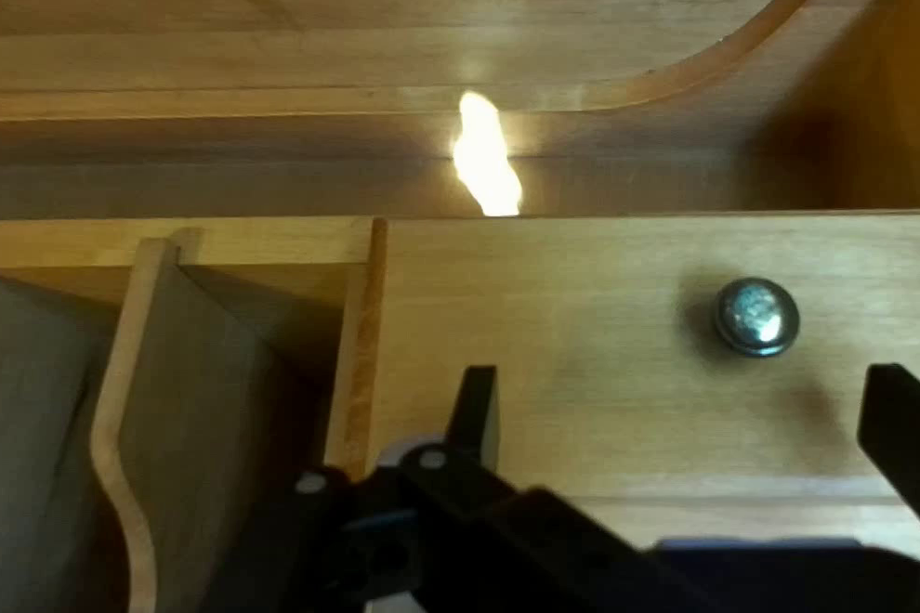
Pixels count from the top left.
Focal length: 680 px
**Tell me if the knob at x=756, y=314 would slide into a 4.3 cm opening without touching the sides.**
yep

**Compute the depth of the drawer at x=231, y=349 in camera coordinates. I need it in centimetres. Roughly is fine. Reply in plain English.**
In camera coordinates, the drawer at x=231, y=349 has a depth of 26 cm.

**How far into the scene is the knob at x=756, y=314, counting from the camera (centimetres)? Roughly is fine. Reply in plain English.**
From the viewpoint of this photo, the knob at x=756, y=314 is 17 cm away.

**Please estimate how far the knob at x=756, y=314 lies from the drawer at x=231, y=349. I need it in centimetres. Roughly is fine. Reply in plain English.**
The distance separating the knob at x=756, y=314 and the drawer at x=231, y=349 is roughly 20 cm.

